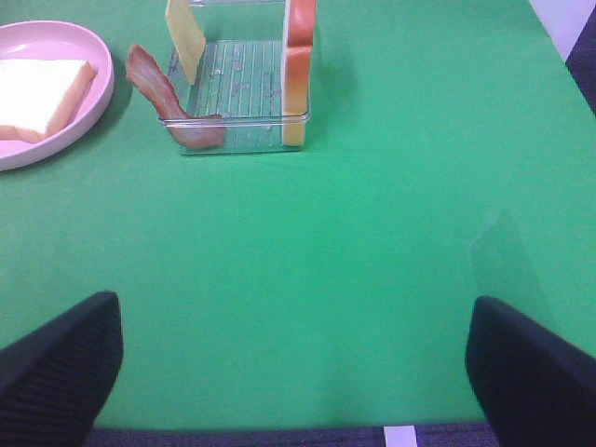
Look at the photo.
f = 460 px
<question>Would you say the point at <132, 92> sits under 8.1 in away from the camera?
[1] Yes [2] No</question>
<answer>[2]</answer>
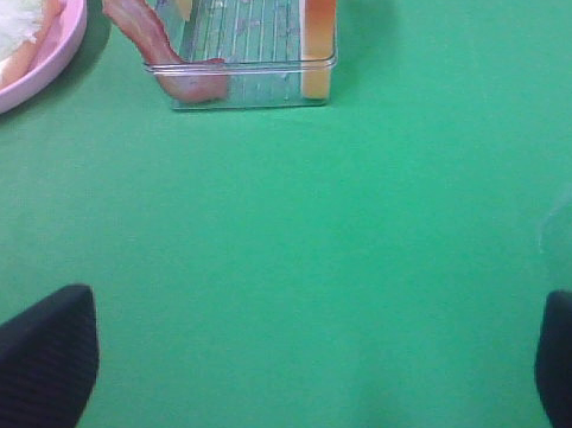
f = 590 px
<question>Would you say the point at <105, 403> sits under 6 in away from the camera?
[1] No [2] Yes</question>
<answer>[1]</answer>
